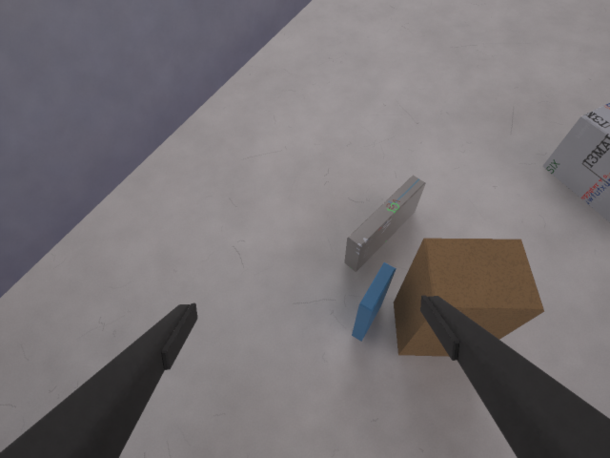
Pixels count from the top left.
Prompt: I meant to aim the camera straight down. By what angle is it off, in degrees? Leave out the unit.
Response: 32

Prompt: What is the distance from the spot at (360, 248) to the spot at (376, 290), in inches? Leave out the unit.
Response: 2

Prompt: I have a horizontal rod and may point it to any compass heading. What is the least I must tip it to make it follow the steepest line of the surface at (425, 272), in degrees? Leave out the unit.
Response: 88

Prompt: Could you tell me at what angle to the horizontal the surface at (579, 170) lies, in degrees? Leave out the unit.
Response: 90

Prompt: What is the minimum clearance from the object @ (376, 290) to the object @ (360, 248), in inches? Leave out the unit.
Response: 1

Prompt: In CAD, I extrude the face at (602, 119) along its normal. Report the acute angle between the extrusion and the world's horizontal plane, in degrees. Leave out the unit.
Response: 90

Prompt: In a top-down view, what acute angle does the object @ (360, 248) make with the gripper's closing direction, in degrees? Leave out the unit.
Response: 44

